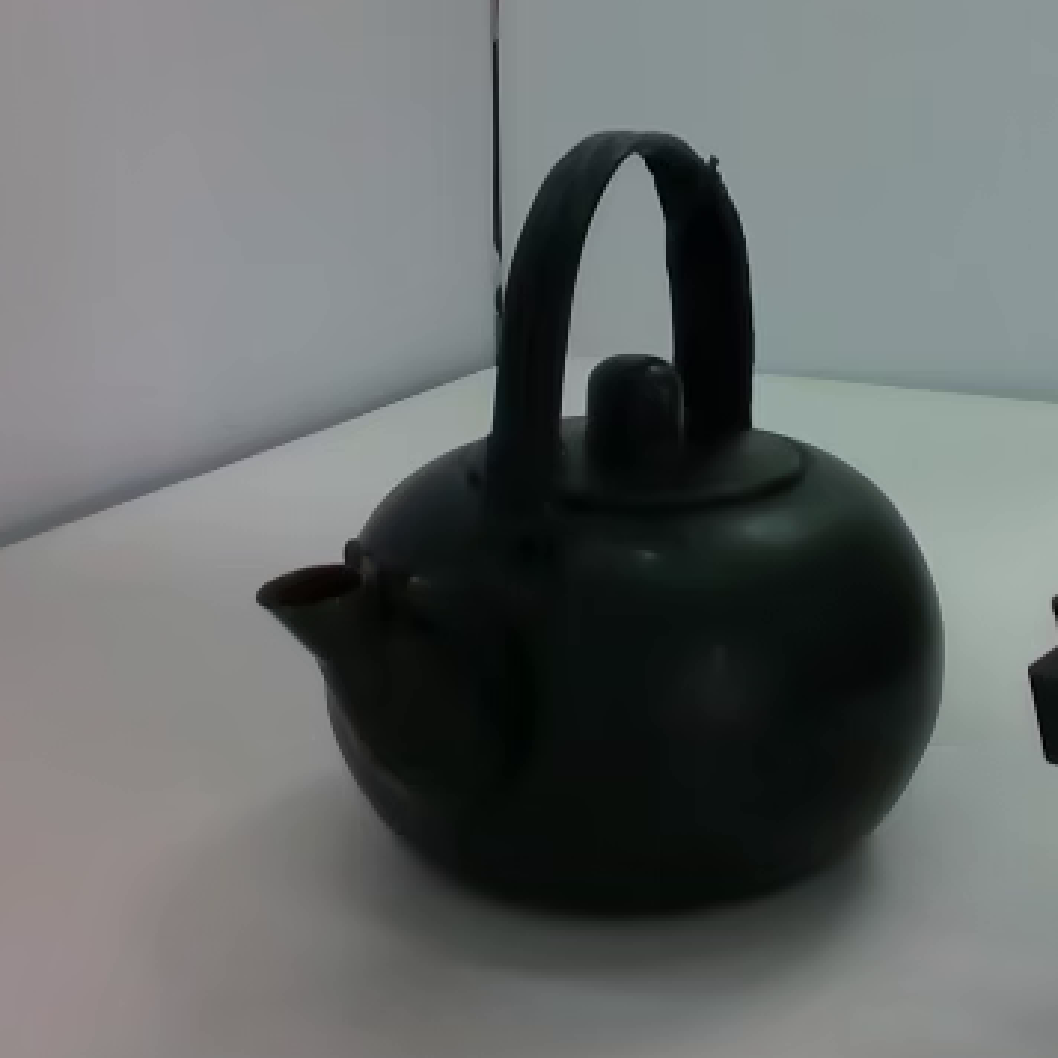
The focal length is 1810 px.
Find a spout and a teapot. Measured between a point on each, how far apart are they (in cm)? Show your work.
Spout: at (322, 601), depth ≈ 29.7 cm
Teapot: at (628, 643), depth ≈ 34.1 cm
Offset in the image plane ≈ 4.9 cm
Depth offset = 34.1 - 29.7 = 4.4 cm
Total distance = √(offset in the image plane² + depth offset²) = √(4.9² + 4.4²) = 6.6 cm
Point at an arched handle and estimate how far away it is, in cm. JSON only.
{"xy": [705, 257], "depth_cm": 41.4}
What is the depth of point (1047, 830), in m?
0.415
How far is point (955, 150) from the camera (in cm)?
83.4
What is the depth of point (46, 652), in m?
0.523
